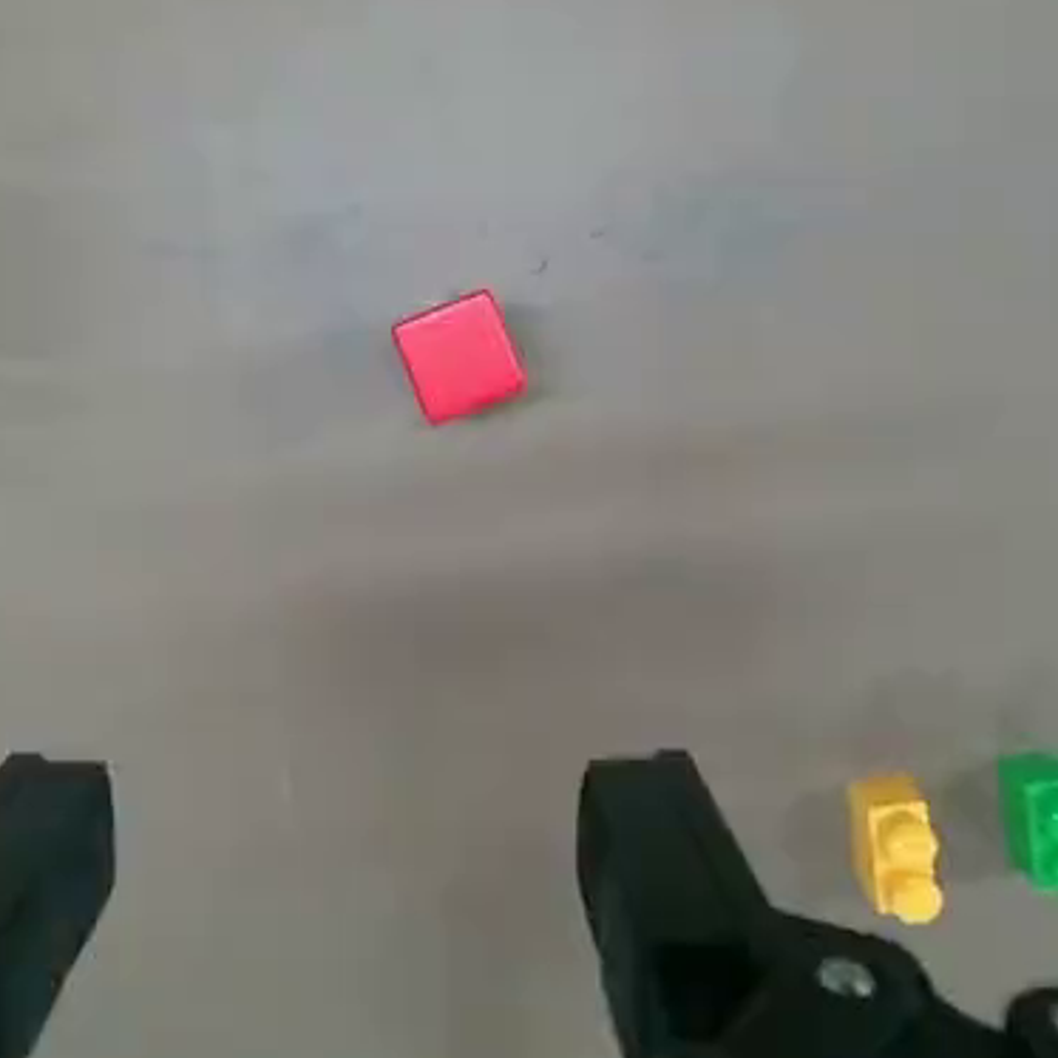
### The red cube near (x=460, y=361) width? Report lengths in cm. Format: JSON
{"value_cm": 5.0}

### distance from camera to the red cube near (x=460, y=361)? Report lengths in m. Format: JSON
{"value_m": 0.512}

